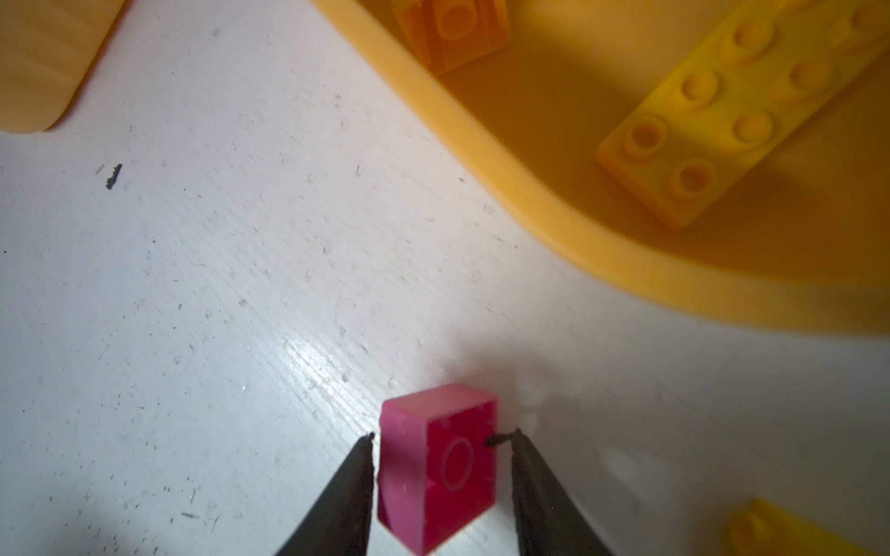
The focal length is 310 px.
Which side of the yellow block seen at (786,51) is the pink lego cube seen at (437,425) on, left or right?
left

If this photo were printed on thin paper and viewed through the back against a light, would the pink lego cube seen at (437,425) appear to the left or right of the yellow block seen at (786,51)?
right

